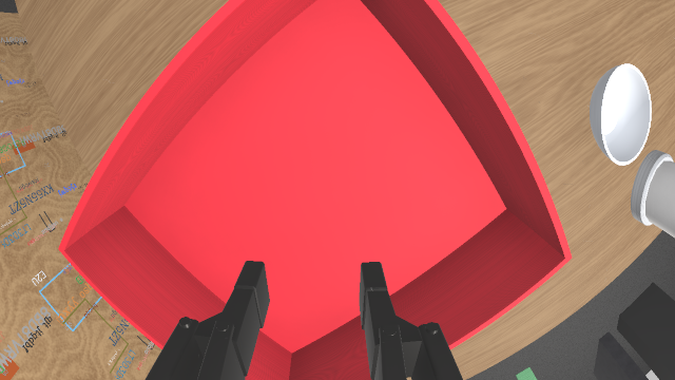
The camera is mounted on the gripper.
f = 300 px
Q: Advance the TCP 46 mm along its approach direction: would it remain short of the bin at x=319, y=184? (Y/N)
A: Y.
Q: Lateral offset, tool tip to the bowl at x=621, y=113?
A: 284 mm right.
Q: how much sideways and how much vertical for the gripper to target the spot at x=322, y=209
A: 2 mm right, 4 mm up.
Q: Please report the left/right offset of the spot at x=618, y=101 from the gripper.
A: 279 mm right.
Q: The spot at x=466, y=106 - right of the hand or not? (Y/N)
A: Y.
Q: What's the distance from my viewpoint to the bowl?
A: 187 mm.
